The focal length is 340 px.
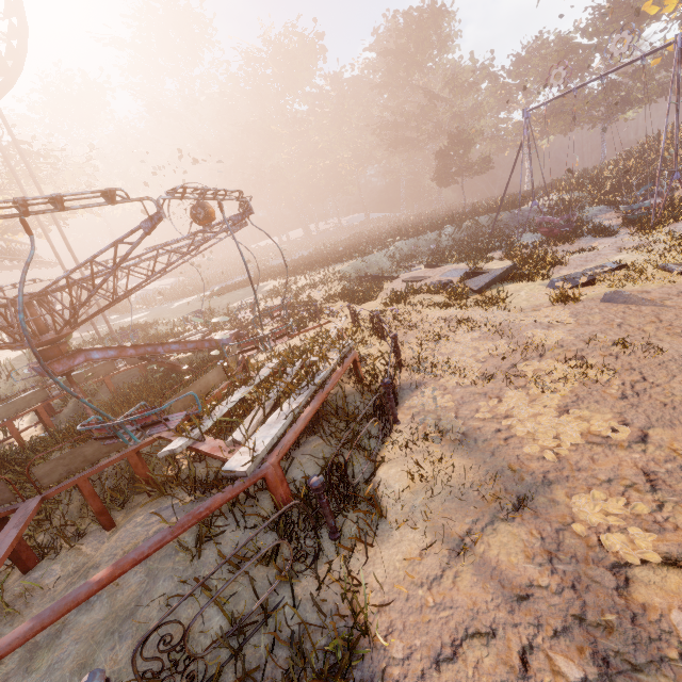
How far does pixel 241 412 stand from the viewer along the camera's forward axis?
6.62 m

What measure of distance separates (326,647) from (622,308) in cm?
856

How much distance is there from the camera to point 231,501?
462cm

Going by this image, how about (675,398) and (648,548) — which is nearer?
(648,548)

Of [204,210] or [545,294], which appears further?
[545,294]

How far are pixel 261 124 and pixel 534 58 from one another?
40996 millimetres

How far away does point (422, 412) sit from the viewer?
17.3 feet

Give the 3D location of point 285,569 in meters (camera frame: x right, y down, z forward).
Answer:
(-0.52, 2.11, 3.14)

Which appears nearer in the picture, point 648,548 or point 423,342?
point 648,548

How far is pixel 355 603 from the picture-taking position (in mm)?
2924

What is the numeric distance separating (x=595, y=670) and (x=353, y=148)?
86.5 m

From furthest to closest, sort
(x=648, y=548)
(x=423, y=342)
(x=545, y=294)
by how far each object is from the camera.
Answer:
(x=545, y=294)
(x=423, y=342)
(x=648, y=548)

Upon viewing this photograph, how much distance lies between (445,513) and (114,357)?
26.5 feet

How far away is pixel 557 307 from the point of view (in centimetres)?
845

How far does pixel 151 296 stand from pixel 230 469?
36.1m

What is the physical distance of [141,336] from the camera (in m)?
16.2

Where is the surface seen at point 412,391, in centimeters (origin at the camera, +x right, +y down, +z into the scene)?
(125, 88, 595)

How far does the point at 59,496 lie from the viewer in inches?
240

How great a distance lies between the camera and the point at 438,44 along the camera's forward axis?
46.8 metres

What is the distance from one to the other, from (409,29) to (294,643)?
211 feet

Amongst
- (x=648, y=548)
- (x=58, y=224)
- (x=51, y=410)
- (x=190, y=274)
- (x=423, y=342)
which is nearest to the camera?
(x=648, y=548)

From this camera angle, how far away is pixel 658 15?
3231cm

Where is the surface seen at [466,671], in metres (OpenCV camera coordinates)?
(0.84, 2.23, 2.30)
